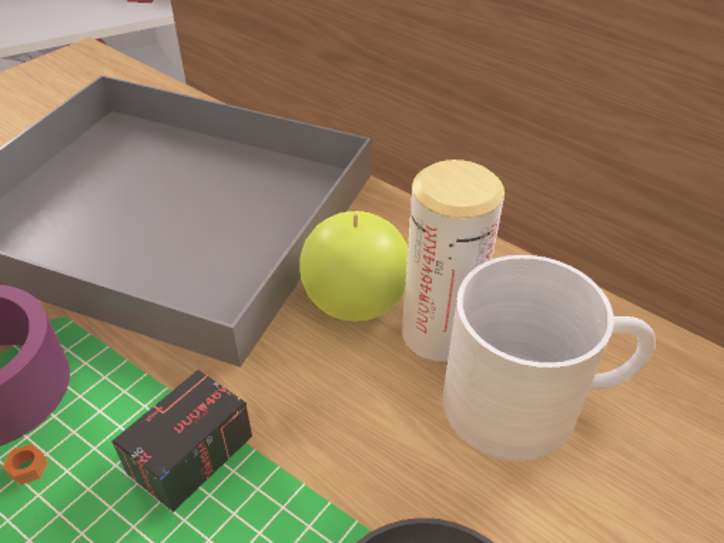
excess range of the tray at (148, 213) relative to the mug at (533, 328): 0.132 meters
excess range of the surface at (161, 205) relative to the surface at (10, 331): 0.121 meters
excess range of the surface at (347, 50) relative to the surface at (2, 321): 0.285 meters
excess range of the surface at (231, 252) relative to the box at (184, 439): 0.167 meters
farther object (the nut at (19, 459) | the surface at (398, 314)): the surface at (398, 314)
